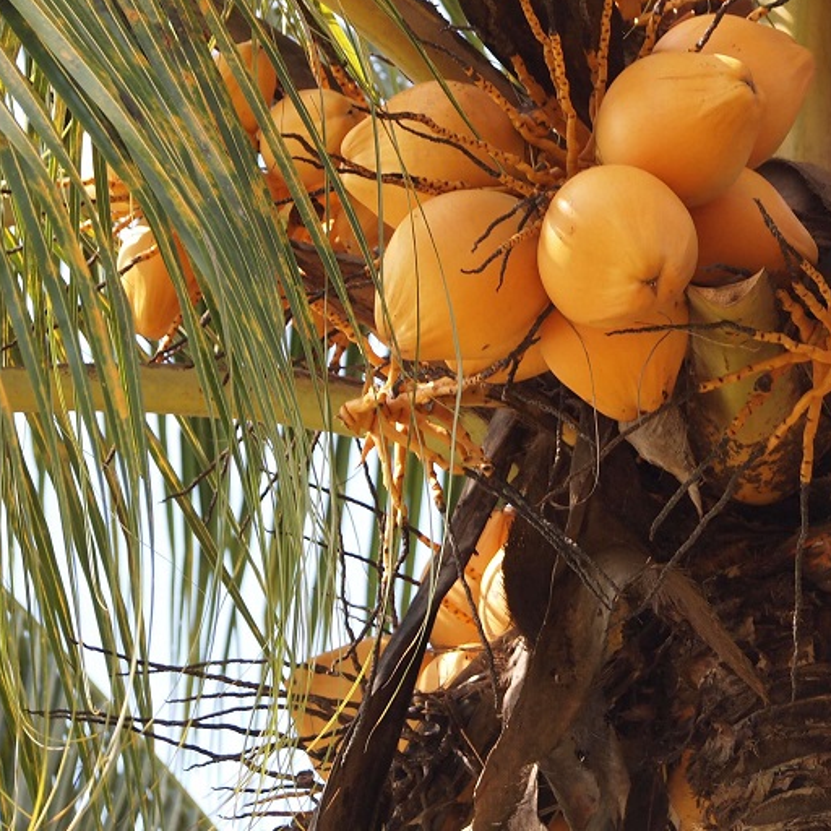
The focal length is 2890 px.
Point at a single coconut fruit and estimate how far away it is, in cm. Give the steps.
Pixel: (429, 146)
Edges: (343, 177), (510, 117)
Apparent size = sqrt((510 - 343)^2 + (177 - 117)^2) = 177 px
Physical size: about 19.9 cm
Distance = focal length * physical size / apparent size = 2890 * 19.9 / 177 = 324.9 cm
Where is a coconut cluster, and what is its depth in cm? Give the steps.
Pixel: (667, 208)
Edges: (580, 396), (755, 23)
Apparent size = sqrt((755 - 580)^2 + (396 - 23)^2) = 412 px
Physical size: about 44.9 cm
Distance = focal length * physical size / apparent size = 2890 * 44.9 / 412 = 315.0 cm
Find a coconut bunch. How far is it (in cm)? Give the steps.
Pixel: (580, 216)
Edges: (380, 284), (804, 94)
Apparent size = sqrt((804 - 380)^2 + (284 - 94)^2) = 465 px
Physical size: about 50.7 cm
Distance = focal length * physical size / apparent size = 2890 * 50.7 / 465 = 315.1 cm
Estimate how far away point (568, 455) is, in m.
3.601
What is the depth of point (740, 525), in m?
3.542
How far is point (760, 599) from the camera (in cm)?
350.4
